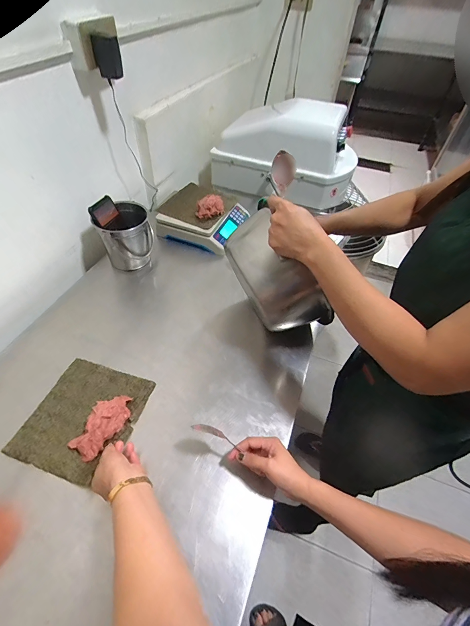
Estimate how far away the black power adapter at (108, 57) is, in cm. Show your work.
Opposite edges: (103, 35), (112, 80)
True size ≈ 9.5 cm
Size in the image = √((112 − 103)² + (80 − 35)²) = 46 px
Focal length ≈ 310 px
Depth = focal length × true size ÷ size in the image = 310 × 9.5 ÷ 46 = 64.0 cm
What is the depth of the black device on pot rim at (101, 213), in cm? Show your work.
Opposite edges: (92, 221), (115, 204)
True size ≈ 7.1 cm
Size in the image = √((115 − 92)² + (221 − 204)²) = 29 px
Depth = focal length × true size ÷ size in the image = 310 × 7.1 ÷ 29 = 75.9 cm
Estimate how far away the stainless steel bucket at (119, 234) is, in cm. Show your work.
Opposite edges: (113, 204), (143, 267)
True size ≈ 18.9 cm
Size in the image = √((143 − 113)² + (267 − 204)²) = 70 px
Depth = focal length × true size ÷ size in the image = 310 × 18.9 ÷ 70 = 83.7 cm
